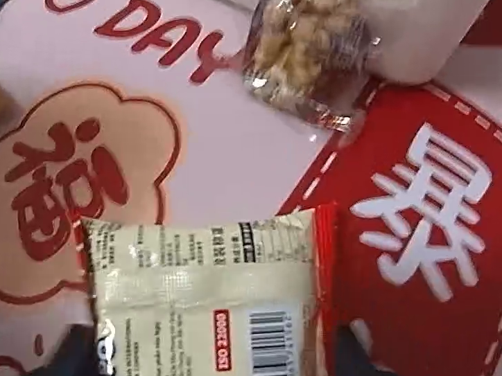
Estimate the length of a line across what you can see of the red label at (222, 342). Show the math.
Real size ≈ 1.7 cm
Edge pixels: (221, 309), (223, 371)
Apparent size = √((223 - 221)² + (371 - 309)²) = 62 px
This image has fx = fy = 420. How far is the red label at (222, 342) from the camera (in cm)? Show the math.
Distance from the camera = focal length · real size / apparent size = 420 · 1.7 / 62 = 11.5 cm
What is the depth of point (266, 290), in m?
0.110
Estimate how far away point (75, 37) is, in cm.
17.3
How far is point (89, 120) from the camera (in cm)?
15.3
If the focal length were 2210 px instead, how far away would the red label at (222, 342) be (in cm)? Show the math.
Distance from the camera = focal length · real size / apparent size = 2210 · 1.7 / 62 = 60.6 cm
